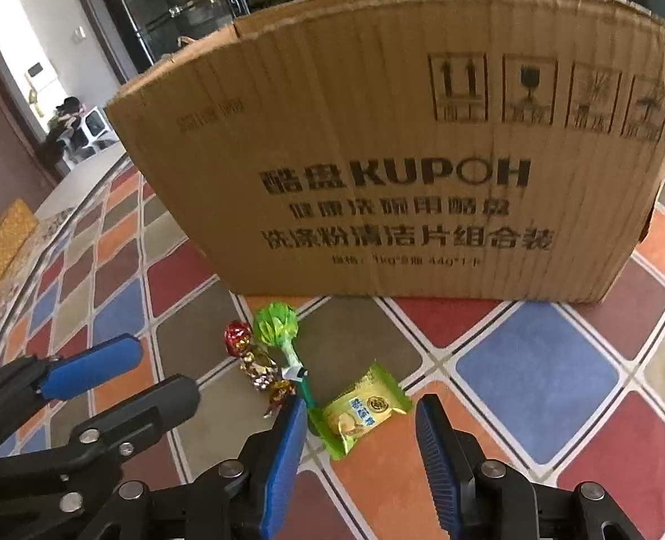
**the depth at the spot at pixel column 602, row 379 in mm? No need to be exact.**
124 millimeters

**Could you estimate how far the spot at pixel column 622, row 130 is from the camera in mm? No need to be exact.**
75 millimeters

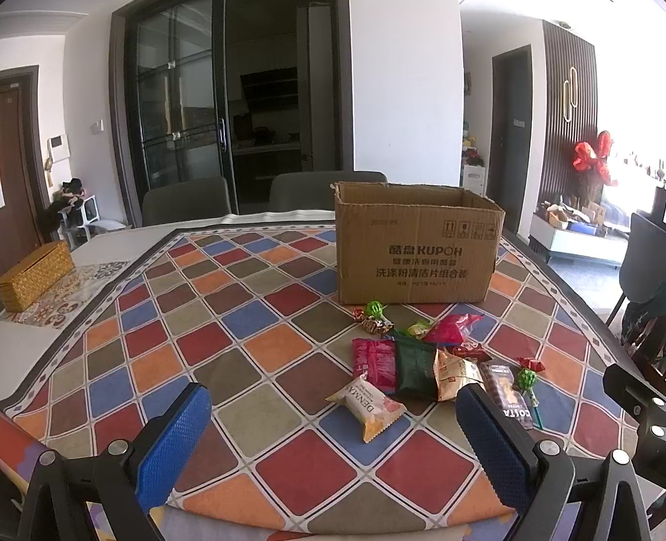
**the depth at the spot at pixel column 266, row 329 in mm? No need to be exact.**
383 millimeters

**Could you estimate how far the spot at pixel column 493, row 70 is from the camera in mm? No need to be exact.**
2543 millimeters

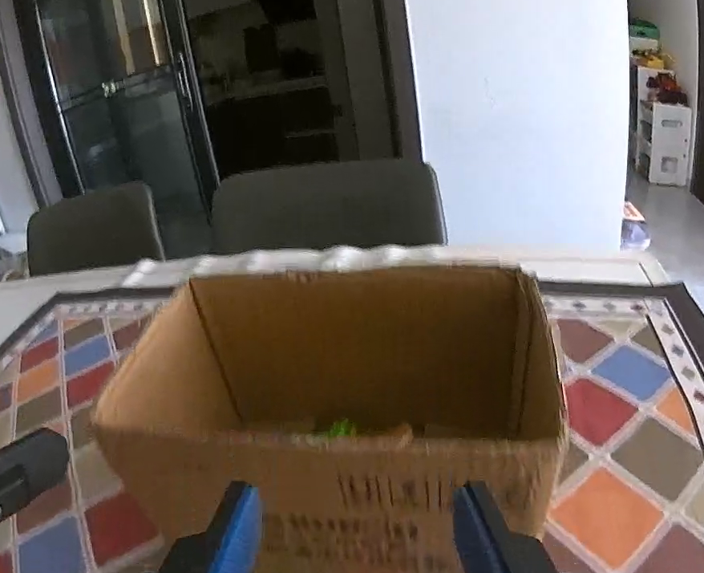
**the depth at the spot at pixel column 280, row 41 in mm? No need to be exact.**
3226 millimeters

**Could you estimate how far the spot at pixel column 561, row 320 is from the camera in mm? No need to be exact.**
489 millimeters

